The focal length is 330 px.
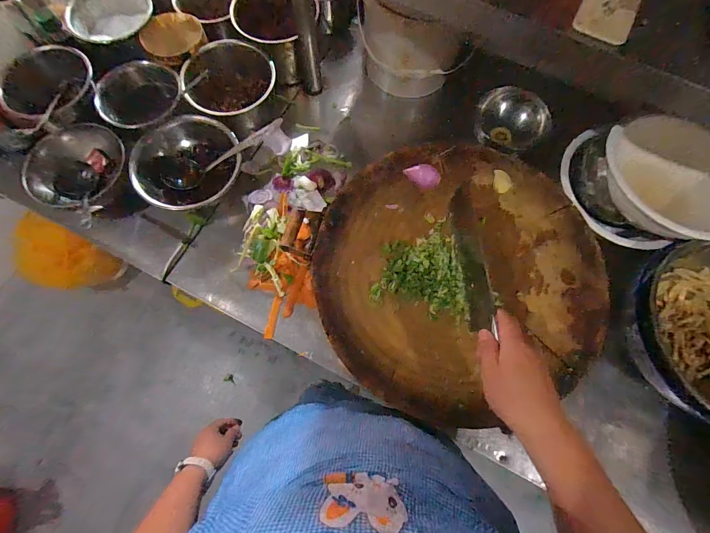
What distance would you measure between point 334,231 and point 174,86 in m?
0.41

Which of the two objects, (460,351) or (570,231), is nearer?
(460,351)

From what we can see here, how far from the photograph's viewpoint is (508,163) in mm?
571

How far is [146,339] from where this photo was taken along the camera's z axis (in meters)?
1.30

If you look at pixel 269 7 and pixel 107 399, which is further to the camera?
pixel 107 399

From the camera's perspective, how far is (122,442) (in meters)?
1.21

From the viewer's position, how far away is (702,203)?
1.809 ft

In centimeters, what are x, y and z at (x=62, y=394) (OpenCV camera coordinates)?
(-106.3, 46.3, 119.6)

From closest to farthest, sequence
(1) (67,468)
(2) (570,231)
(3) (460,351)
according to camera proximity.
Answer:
(3) (460,351), (2) (570,231), (1) (67,468)

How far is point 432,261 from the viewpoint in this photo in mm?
510

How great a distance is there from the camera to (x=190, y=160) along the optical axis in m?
0.63

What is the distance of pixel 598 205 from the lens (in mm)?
570

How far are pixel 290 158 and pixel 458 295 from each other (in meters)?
0.42

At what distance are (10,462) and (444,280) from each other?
1.58 m

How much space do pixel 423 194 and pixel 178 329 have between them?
1188 mm

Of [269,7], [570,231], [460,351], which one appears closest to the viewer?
[460,351]

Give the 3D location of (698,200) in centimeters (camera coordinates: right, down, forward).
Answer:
(58.0, -11.2, 55.6)

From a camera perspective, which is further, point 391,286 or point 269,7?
point 269,7

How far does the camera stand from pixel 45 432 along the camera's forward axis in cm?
117.7

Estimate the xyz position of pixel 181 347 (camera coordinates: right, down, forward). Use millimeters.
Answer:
(-693, 322, 1311)

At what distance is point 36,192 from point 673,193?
3.702 ft

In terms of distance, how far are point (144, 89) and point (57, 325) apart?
106.8 centimetres

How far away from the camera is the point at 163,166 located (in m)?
0.60
